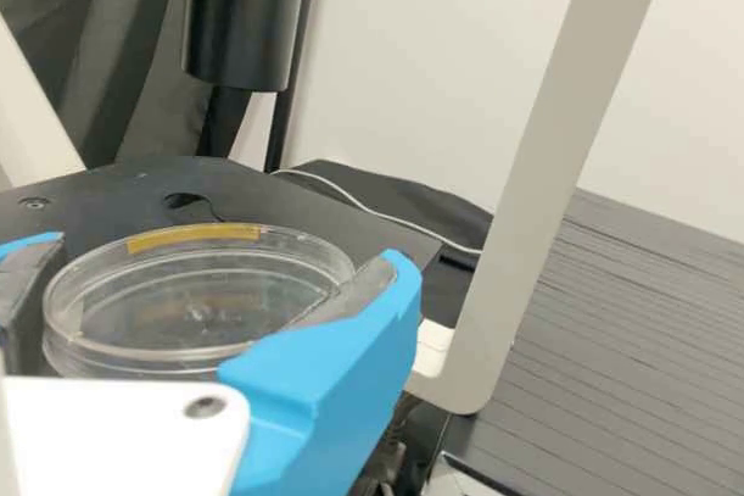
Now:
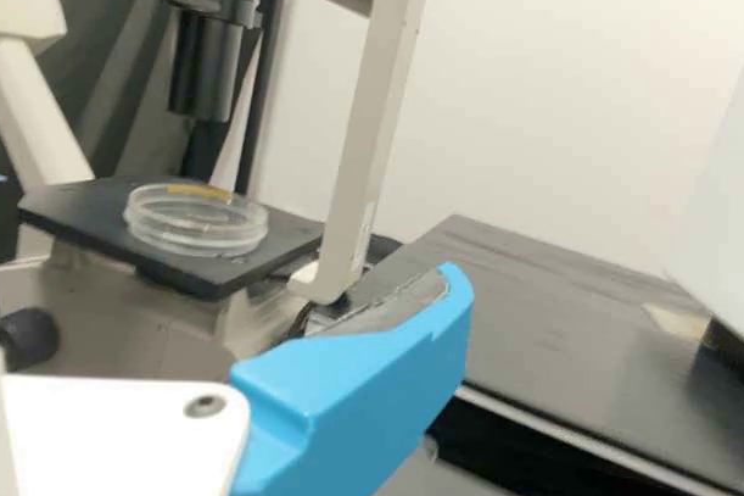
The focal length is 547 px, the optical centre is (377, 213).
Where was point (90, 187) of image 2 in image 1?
[70, 192]
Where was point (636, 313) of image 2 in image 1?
out of view
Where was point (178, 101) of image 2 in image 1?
[203, 59]
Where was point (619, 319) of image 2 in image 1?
out of view
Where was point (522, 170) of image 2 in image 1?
[636, 114]
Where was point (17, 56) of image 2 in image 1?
out of view
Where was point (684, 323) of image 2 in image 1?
out of view
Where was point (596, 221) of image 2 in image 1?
[727, 182]
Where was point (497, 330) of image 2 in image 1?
[710, 428]
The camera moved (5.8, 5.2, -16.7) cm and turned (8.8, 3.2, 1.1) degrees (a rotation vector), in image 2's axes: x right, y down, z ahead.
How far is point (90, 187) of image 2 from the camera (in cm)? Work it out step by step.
Match in image 1: (70, 192)
Lens distortion: small
With the camera's turn undone = (70, 192) rotated by (-8.8, -3.2, -1.1) degrees = (27, 284)
Shift in y = 284 − 187 = 97 px
Pixels from centre = 284 − 213 = 71 px
Depth = (focal length × move down − pixels from centre × move ahead) / shift = (547 × 5.2 − 71 × (-16.7)) / 97 = (2844.4 − (-1185.7)) / 97 = 4030.1 / 97 = 41.5 cm
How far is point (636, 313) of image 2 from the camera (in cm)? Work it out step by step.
Match in image 1: out of view, so can't triangulate
Depth ≈ 56.5 cm
